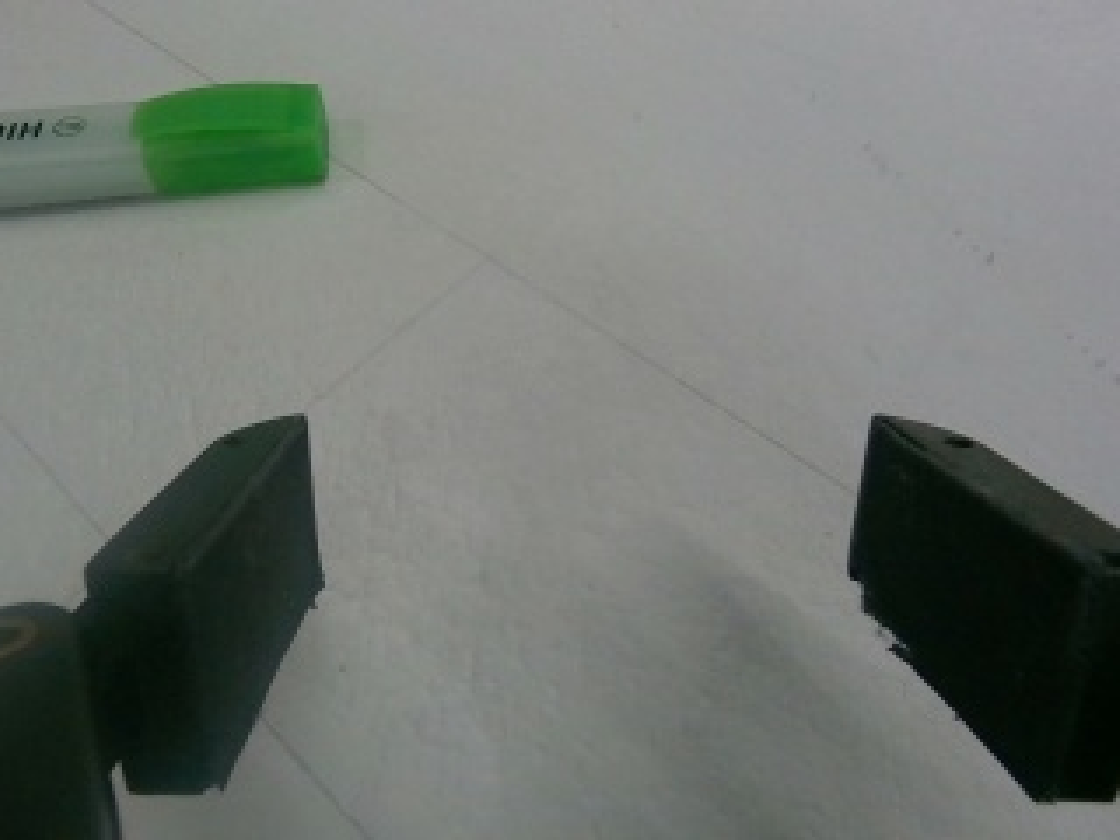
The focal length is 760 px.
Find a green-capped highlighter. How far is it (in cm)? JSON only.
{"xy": [54, 148], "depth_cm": 17.0}
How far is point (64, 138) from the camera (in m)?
0.171
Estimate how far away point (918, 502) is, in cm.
8.4
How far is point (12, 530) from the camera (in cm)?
13.4
